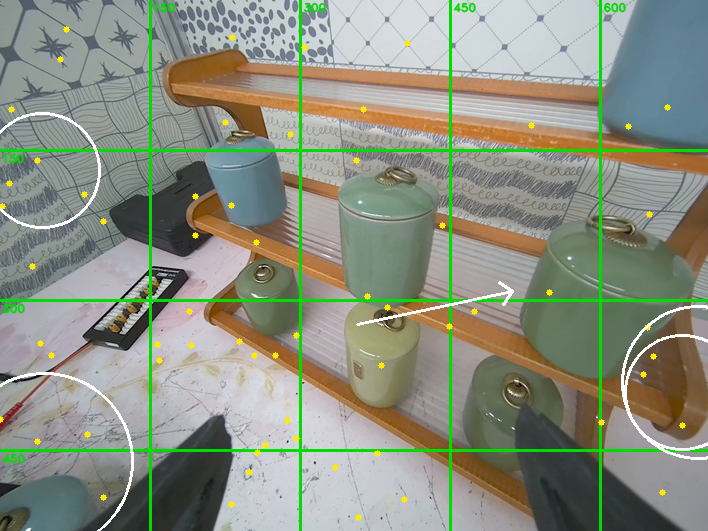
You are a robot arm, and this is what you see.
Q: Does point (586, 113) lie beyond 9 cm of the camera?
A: yes
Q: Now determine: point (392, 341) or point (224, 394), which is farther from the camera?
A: point (224, 394)
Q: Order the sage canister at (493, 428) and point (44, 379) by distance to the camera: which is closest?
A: the sage canister at (493, 428)
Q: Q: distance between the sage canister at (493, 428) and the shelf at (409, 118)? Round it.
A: about 24 cm
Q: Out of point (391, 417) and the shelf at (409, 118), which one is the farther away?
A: point (391, 417)
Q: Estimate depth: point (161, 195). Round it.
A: about 64 cm
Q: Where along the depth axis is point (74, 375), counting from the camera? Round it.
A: about 43 cm
